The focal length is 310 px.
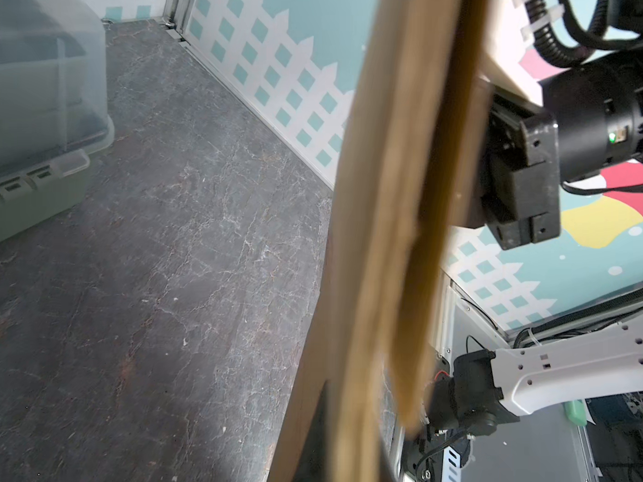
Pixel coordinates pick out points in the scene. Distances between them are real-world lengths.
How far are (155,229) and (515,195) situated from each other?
391 mm

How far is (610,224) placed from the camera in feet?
1.710

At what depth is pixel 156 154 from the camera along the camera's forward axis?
446 mm

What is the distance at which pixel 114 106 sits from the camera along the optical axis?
17.48 inches

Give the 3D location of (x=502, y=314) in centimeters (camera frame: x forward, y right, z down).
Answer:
(73.2, 44.4, 16.8)

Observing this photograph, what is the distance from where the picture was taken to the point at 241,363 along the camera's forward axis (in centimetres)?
38.1

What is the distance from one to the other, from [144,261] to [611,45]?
1.452 feet

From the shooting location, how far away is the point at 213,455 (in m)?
0.326

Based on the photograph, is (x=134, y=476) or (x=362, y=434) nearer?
(x=362, y=434)

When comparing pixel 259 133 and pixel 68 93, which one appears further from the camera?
pixel 259 133

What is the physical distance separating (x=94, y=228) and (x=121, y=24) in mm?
369

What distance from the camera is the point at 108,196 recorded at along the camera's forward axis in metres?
0.384

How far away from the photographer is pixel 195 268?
0.403 m

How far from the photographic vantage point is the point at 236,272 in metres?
0.432

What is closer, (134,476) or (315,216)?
(134,476)

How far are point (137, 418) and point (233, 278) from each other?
16.9 cm

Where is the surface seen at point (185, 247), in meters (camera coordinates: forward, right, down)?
(0.408, -0.171, 0.007)
